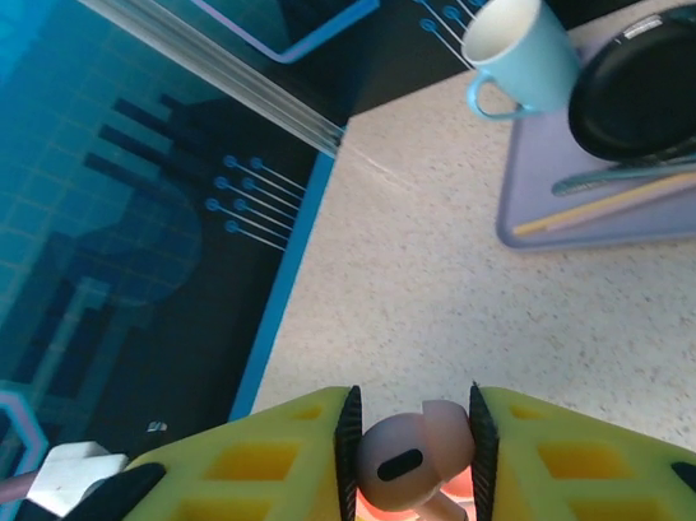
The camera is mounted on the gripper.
Tell me how far the end effector's fingertips are from the pale-blue mug @ column 516, row 43.
=> The gap is 38.9 centimetres.
Is the black plate @ column 669, row 75 higher or lower than the gripper's aim point in the wrist camera, and by what distance?
=> It's 0.3 centimetres up.
What's the straight-line gap from fingertip to the pink earbud @ column 412, row 451?
=> It measures 0.9 centimetres.
Left or right: which way must the jaws travel to line up with the black plate @ column 669, row 75?
=> Right, that's it.
